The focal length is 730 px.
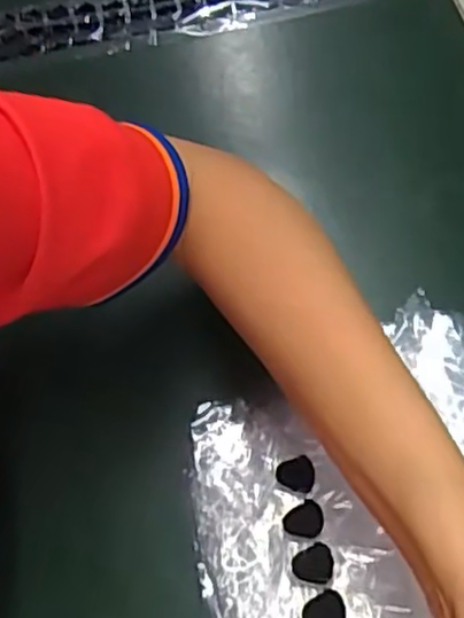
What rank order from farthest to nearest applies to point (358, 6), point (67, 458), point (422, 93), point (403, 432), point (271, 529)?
1. point (358, 6)
2. point (422, 93)
3. point (67, 458)
4. point (271, 529)
5. point (403, 432)

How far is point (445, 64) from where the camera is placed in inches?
18.60

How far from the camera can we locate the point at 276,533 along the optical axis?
0.332 metres

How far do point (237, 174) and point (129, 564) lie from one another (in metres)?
0.181

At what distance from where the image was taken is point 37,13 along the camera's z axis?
1.755ft

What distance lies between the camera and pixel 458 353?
14.03 inches

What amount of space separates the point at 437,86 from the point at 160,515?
316mm

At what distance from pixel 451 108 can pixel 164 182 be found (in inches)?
9.62

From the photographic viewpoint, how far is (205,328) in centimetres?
39.6

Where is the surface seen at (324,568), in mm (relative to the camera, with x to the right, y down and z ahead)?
(39, 108, 316)

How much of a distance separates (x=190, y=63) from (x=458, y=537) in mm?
385

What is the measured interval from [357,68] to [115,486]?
309 millimetres

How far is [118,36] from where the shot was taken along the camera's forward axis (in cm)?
51.6

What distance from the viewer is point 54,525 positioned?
35.8 cm

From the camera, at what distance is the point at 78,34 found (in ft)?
1.717

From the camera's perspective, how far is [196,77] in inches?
19.45

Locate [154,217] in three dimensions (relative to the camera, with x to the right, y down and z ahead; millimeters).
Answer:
(-31, -37, 292)

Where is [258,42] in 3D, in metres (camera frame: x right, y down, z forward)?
(0.019, -0.191, 0.506)

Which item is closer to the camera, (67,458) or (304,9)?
(67,458)

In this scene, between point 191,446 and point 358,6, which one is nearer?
point 191,446

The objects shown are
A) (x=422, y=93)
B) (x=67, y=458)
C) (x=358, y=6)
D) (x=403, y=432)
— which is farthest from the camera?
(x=358, y=6)

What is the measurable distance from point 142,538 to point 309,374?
0.441 feet

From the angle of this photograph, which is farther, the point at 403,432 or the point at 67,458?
the point at 67,458
